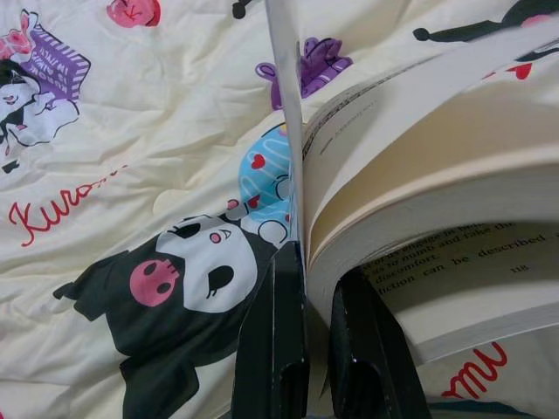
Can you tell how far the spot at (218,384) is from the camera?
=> About 0.285 metres.
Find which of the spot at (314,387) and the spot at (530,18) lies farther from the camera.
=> The spot at (530,18).
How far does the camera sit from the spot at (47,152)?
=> About 0.404 metres.
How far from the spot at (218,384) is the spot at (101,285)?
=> About 0.128 metres.
